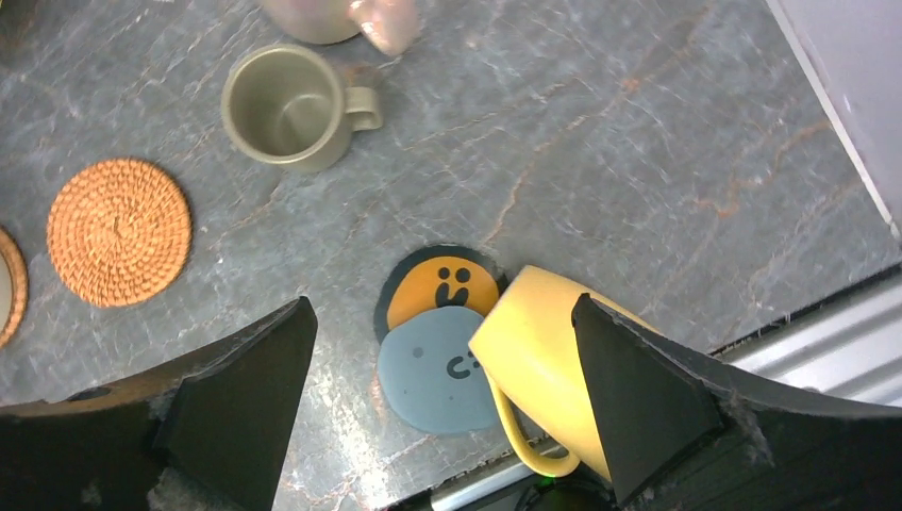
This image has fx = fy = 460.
lateral delta fingertips to the woven coaster at (120,218)
(in millimeters)
217 left
How far in front of the end effector tip, along its axis, is the woven coaster at (120,218) in millimeters?
130
How much more forward travel do the fingers need to be level with the yellow mug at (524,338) in millimeters?
31
Left/right offset of the yellow mug with respect to the end effector in millimeters?
39 right
